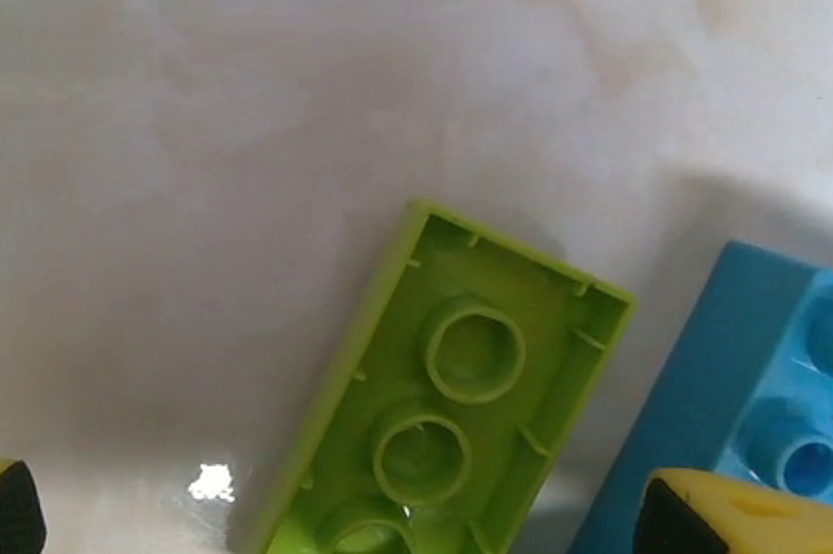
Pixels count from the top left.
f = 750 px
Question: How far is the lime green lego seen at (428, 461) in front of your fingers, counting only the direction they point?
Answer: 0.011 m

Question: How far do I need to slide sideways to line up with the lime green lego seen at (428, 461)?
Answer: 0.013 m right

